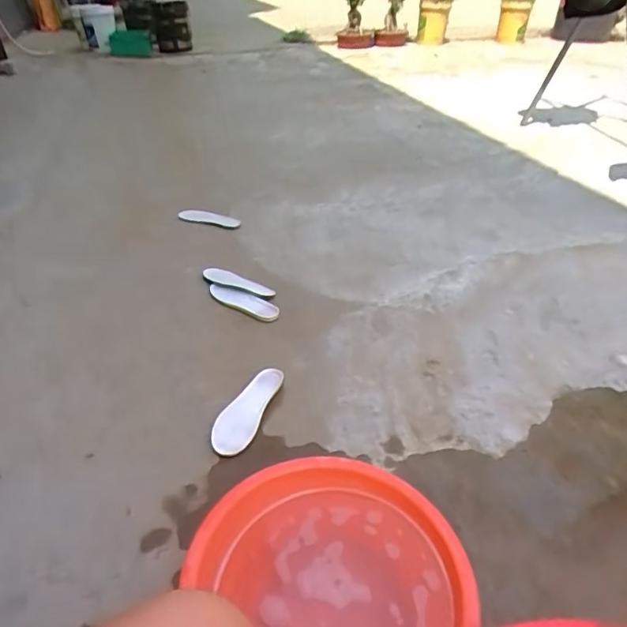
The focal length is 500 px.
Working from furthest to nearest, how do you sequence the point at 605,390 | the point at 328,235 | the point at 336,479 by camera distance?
the point at 328,235 → the point at 605,390 → the point at 336,479

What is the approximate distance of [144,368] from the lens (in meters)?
1.214

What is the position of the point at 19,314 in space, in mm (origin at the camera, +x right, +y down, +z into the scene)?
(-765, 3, 1302)

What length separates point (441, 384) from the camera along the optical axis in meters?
1.081

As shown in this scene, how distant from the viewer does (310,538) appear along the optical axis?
2.356ft

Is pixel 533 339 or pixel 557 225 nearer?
pixel 533 339

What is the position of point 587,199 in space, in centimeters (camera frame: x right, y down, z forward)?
(103.0, -42.8, 187.9)

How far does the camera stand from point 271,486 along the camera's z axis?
0.748 m

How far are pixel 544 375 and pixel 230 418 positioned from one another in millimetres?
687

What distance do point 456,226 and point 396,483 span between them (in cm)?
119.7

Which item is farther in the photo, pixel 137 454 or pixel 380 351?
pixel 380 351

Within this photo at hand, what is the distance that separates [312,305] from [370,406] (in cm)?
37.2

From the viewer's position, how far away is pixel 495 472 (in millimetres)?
901

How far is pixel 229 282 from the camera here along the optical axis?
136.1 centimetres

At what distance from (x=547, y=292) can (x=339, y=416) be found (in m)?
0.753

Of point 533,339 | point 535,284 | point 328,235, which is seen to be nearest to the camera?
point 533,339

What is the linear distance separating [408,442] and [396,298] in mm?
488

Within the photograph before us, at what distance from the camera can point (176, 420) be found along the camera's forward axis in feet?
3.274

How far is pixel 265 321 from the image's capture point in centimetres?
124.7

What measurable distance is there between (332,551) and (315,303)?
2.349 feet

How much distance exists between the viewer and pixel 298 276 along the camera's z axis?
4.664ft

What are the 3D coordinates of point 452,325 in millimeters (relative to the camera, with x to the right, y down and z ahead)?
(346, 31, 1251)

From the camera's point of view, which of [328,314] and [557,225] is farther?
[557,225]
